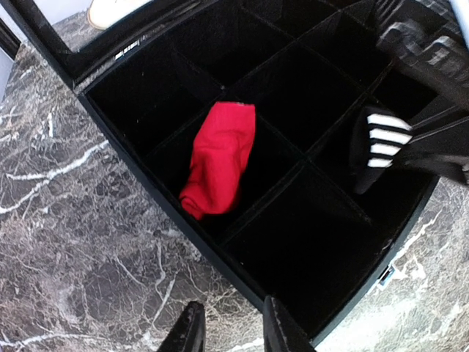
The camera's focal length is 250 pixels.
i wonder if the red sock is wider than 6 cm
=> no
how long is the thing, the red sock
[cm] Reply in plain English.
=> It measures roughly 8 cm.
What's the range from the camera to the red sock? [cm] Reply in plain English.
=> It's about 17 cm away.
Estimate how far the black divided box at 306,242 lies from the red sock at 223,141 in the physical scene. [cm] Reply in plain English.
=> That's roughly 10 cm.
